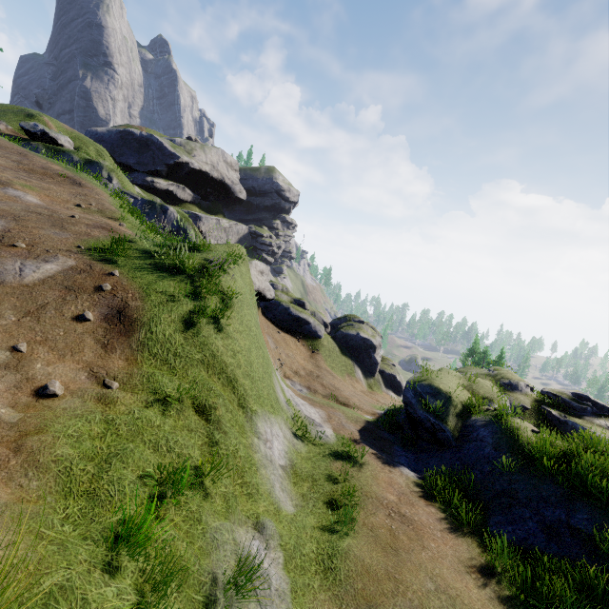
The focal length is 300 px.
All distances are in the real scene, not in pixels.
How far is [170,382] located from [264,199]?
69.9 m

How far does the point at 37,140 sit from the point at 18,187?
89.0ft

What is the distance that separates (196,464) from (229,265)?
8.77 meters

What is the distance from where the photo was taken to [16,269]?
23.2 ft

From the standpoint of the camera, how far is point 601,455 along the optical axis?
9.42m

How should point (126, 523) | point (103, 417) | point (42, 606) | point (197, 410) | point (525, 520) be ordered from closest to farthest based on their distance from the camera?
point (42, 606)
point (126, 523)
point (103, 417)
point (197, 410)
point (525, 520)

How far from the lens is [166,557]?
3854 mm

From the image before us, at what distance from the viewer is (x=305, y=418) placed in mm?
14094

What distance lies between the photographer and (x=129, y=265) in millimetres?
9141

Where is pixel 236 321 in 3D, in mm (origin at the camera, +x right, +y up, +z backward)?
(-2367, -579, -10594)

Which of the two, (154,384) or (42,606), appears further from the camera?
(154,384)

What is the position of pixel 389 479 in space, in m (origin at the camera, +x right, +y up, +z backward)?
(3.03, -6.21, -10.84)

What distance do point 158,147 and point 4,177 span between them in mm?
40953

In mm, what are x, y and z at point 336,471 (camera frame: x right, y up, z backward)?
(1093, -5724, -10438)

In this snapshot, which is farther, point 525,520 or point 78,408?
point 525,520

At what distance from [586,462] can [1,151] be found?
31843 millimetres

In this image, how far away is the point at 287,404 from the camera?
13.5 m

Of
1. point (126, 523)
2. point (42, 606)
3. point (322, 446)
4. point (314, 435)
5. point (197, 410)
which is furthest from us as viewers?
point (314, 435)

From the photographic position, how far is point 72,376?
18.6 feet

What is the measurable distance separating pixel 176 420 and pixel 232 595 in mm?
3030

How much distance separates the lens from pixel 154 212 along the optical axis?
29672mm

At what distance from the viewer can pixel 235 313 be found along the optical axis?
35.6ft
